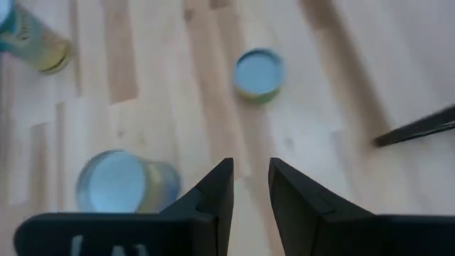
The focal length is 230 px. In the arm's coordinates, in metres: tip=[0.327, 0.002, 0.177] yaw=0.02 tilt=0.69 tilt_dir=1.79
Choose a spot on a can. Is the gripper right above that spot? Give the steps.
Can: pixel (129, 184)
Where the gripper would land: (263, 191)
Error right in the picture: about -0.115 m
Error up in the picture: about 0.001 m
Picture right, in the arm's axes = (cos(yaw), sin(yaw)) = (cos(0.02), sin(0.02)) = (1.000, 0.020)
Picture up, in the arm's axes = (-sin(yaw), cos(yaw)) = (-0.020, 1.000)
Move = error right * picture right + error up * picture up = -0.115 * (1.000, 0.020) + 0.001 * (-0.020, 1.000) = (-0.115, -0.001) m
Target = tip + move = (0.327, 0.002) + (-0.115, -0.001) = (0.212, 0.001) m
Distance to move = sqrt((-0.115)^2 + (-0.001)^2) = 0.115 m
Lined up (within 0.02 m)? 0.115 >= 0.02, so no
